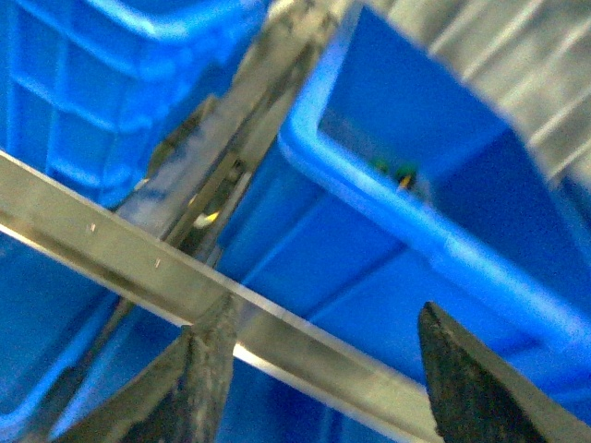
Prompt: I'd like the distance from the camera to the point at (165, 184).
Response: Approximately 0.322 m

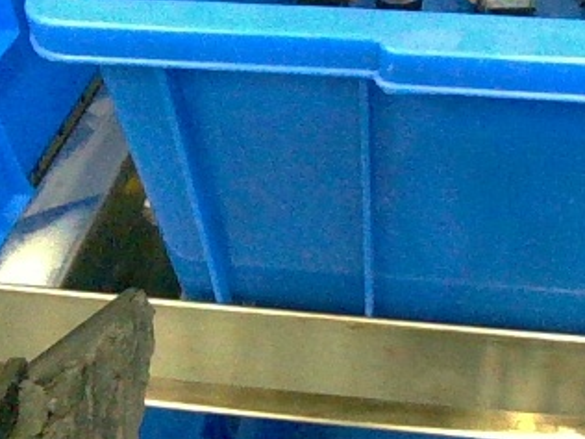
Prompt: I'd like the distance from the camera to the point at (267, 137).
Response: Approximately 0.256 m

